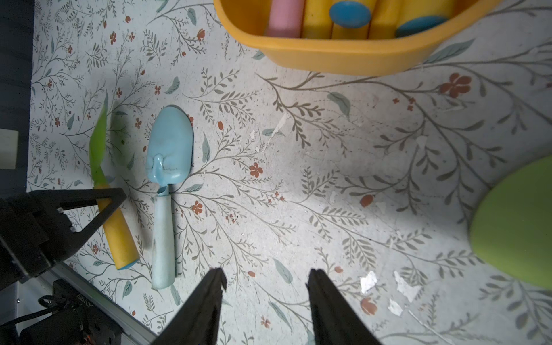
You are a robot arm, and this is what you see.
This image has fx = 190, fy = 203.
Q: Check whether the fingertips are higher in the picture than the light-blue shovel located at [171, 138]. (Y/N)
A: N.
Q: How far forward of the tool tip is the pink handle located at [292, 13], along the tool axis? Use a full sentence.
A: Along the gripper's pointing direction, the pink handle located at [292, 13] lies ahead of the fingertips by 11.3 centimetres.
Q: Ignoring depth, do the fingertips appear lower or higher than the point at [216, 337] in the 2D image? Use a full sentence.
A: In the 2D image, the fingertips appear higher than the point at [216, 337].
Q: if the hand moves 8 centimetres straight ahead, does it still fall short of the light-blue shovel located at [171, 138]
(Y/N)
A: Y.
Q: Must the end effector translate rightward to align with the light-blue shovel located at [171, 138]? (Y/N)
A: N.
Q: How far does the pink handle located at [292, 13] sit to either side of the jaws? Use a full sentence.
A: The left/right gap between the gripper fingers and the pink handle located at [292, 13] measures 1.7 centimetres right.
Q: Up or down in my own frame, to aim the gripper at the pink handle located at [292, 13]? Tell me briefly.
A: Move the gripper up.
